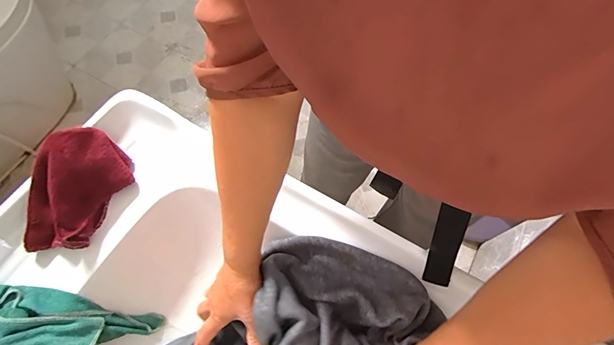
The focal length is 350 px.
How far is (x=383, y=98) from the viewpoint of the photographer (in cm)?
24.2

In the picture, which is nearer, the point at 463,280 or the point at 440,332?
the point at 440,332

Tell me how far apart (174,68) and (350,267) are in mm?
1370

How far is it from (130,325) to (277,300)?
0.760 ft

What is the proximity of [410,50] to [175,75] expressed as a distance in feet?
4.91

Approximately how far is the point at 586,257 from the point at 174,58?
1.62 m

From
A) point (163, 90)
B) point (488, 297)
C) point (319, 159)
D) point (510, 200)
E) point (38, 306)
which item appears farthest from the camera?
point (163, 90)

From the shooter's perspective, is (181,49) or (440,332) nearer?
(440,332)

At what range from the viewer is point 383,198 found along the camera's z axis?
1.32 m

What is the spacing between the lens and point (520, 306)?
0.978 ft

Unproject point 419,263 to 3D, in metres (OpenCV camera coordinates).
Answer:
(0.145, 0.117, 0.454)

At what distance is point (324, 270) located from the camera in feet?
1.56

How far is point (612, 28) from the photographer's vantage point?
0.14 metres

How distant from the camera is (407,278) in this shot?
0.44 metres

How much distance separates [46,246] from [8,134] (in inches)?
42.02

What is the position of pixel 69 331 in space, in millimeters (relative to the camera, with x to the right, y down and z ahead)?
(-285, 191, 424)

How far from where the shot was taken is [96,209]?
46.7cm

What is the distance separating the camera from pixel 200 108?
1.50 meters

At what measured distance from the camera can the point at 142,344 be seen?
49.6 centimetres

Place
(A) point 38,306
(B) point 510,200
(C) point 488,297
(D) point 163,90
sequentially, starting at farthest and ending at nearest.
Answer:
(D) point 163,90 → (A) point 38,306 → (C) point 488,297 → (B) point 510,200

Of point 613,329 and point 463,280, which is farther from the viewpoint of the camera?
point 463,280

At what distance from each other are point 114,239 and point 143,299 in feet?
0.34

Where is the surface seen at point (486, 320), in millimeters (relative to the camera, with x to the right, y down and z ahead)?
(162, 133, 318)
